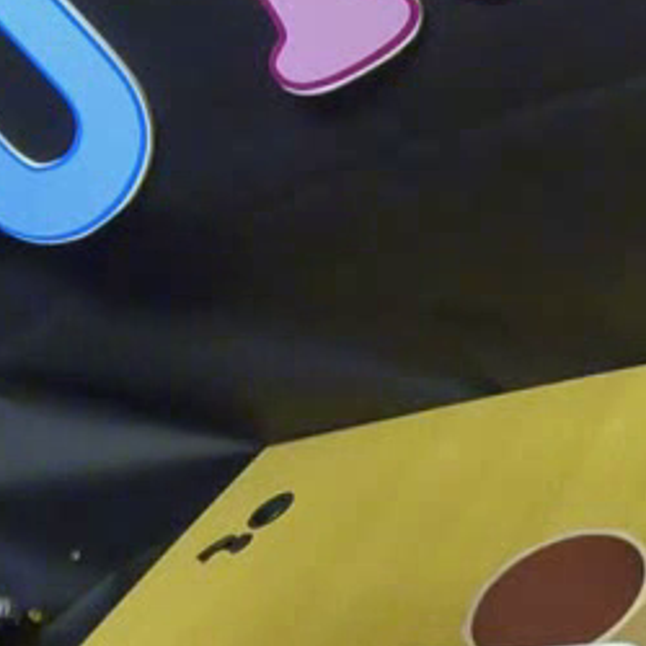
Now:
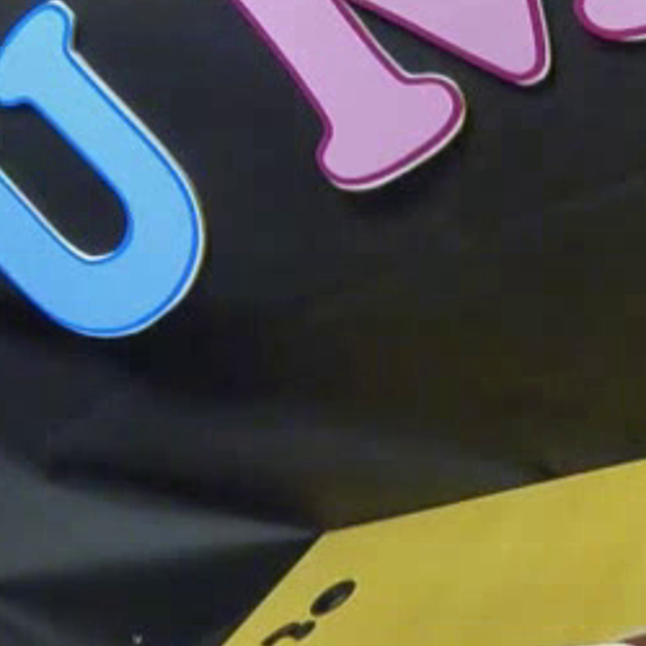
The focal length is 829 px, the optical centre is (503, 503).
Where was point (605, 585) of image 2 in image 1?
[542, 502]
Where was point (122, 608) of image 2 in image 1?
[60, 522]
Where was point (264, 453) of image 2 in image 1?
[207, 364]
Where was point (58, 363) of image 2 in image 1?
[1, 271]
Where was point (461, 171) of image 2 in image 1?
[414, 78]
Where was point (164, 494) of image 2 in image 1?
[104, 409]
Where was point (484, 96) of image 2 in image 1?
[442, 5]
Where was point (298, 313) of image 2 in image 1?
[243, 223]
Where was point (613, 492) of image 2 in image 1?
[555, 411]
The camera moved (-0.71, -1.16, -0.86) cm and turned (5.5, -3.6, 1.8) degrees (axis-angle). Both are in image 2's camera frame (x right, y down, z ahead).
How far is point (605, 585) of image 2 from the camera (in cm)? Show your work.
In image 1: (542, 502)
Lens distortion: too large to triangulate
Estimated depth ≈ 54.1 cm
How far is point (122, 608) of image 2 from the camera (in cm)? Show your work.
In image 1: (60, 522)
Lens distortion: too large to triangulate
Estimated depth ≈ 97.5 cm
